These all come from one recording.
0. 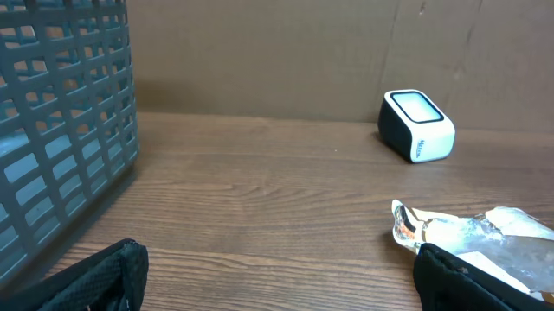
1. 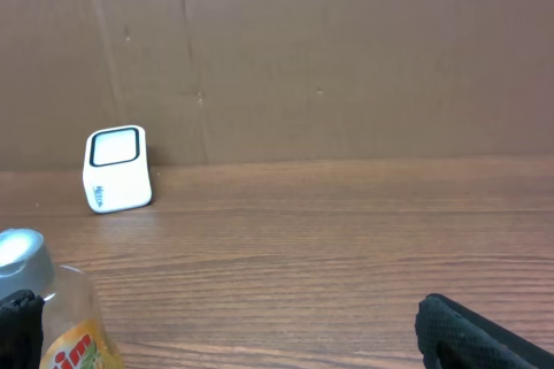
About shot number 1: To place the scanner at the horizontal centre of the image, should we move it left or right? Right.
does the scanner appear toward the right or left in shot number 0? Right.
